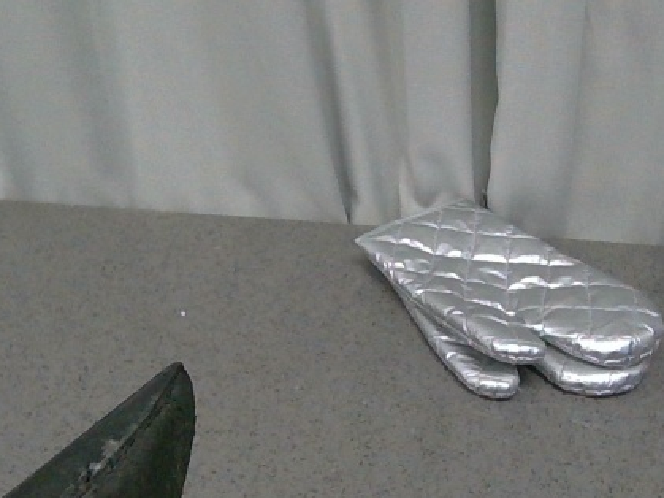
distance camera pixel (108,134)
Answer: Around 71.2 cm.
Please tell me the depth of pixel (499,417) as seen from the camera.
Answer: Depth: 46.6 cm.
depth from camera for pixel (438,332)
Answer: Depth: 52.1 cm.
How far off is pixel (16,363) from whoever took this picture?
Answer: Looks like 53.3 cm.
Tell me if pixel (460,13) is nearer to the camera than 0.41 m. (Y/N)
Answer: N
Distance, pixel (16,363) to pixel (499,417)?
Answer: 38.8 cm
